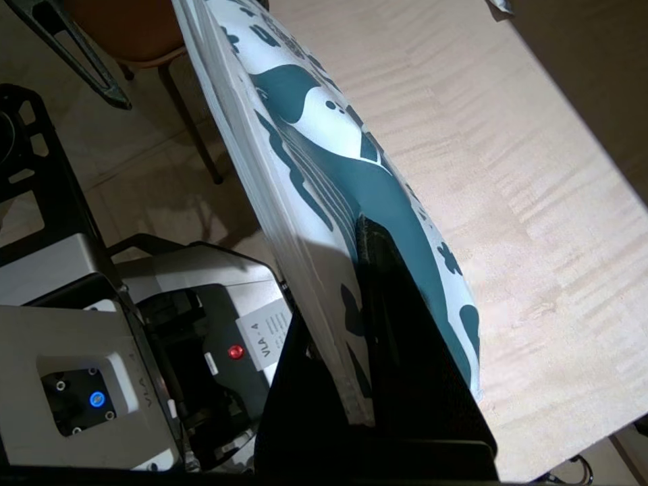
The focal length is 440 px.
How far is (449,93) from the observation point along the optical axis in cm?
32.4

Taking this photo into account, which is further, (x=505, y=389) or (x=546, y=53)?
(x=546, y=53)

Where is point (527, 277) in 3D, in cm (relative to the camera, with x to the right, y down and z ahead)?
(13.7, 2.3, 29.6)

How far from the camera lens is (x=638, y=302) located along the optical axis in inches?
11.44

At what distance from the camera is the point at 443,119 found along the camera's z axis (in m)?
0.32

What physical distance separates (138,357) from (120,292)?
0.09 m

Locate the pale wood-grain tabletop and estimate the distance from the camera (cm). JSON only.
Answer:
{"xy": [555, 223], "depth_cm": 30.3}

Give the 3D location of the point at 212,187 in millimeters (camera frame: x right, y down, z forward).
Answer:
(-290, -146, 1126)

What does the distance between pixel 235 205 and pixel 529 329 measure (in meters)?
0.91

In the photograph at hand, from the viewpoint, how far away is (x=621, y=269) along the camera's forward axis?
295 millimetres

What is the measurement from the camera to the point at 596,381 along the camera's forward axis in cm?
28.1

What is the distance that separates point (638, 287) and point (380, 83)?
227 mm

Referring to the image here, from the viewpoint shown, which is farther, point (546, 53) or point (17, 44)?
point (17, 44)

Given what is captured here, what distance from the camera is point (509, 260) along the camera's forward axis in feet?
0.98

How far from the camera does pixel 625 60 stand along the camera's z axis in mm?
327

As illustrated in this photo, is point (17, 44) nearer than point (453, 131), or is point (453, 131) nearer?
point (453, 131)

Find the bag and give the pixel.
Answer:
(312, 155)

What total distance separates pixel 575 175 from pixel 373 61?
0.17 meters

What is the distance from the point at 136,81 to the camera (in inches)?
47.45
